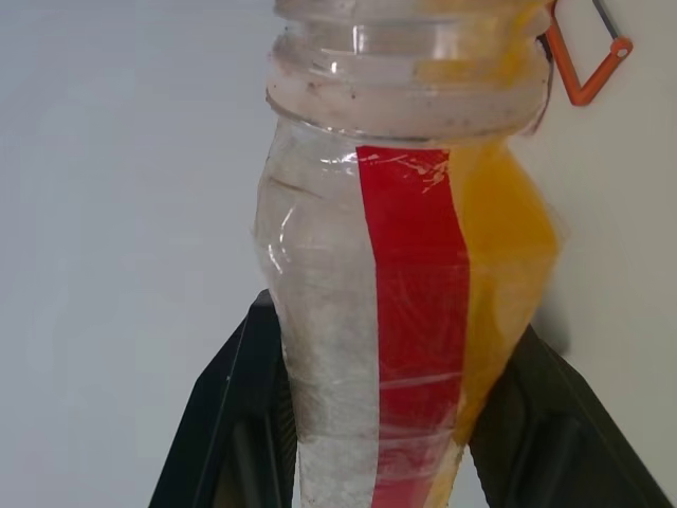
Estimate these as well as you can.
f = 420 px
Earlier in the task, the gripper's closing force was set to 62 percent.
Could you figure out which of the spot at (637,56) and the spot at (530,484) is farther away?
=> The spot at (637,56).
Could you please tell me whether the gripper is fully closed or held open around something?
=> The gripper is partly open, with its fingers on either side of a bottle.
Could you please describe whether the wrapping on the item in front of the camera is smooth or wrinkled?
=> The clear wrapping looks wrinkled.
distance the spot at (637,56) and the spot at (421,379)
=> 0.399 m.
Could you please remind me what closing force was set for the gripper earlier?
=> 62 percent
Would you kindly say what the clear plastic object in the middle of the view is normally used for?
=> It is normally used for holding liquids such as drinks.
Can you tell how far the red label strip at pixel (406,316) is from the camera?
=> 0.059 m.
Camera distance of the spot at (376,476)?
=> 0.077 m.
